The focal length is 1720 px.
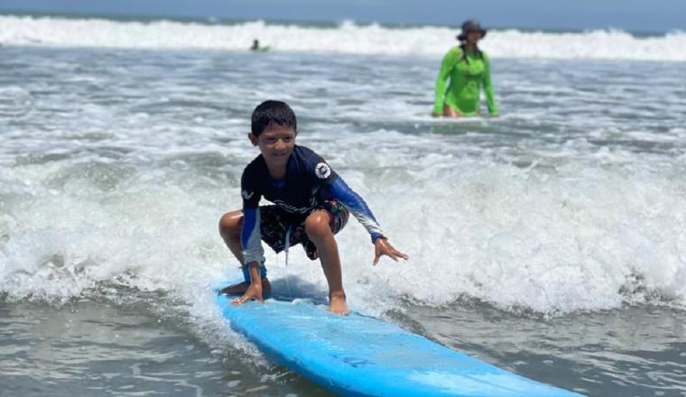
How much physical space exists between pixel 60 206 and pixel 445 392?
253 inches

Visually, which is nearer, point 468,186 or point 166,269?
point 166,269

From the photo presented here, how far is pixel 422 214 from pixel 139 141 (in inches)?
234

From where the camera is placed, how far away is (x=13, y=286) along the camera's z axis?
918cm

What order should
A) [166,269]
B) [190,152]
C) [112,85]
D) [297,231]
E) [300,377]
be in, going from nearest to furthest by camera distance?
1. [300,377]
2. [297,231]
3. [166,269]
4. [190,152]
5. [112,85]

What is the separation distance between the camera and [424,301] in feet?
30.5

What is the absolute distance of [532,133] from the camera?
63.1 ft

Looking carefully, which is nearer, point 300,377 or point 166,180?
point 300,377

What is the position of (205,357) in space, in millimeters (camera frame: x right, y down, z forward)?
(-590, 683, 7367)

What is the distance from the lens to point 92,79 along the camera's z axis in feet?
93.5

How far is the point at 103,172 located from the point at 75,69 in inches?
769

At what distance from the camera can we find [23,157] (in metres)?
14.5

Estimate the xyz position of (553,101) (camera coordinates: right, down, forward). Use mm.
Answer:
(3229, -1487, 26328)

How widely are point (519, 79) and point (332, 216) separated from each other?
28306 mm

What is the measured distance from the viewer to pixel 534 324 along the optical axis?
8.62 meters

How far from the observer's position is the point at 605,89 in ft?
103

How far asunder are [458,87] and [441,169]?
21.0 feet

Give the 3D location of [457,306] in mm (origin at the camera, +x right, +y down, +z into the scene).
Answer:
(610, 576, 9180)

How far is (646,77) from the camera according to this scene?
39562 mm

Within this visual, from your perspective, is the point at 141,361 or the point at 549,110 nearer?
the point at 141,361

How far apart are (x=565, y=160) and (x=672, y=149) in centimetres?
216

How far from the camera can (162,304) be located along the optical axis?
887 centimetres

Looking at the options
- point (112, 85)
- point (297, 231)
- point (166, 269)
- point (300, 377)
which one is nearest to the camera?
point (300, 377)
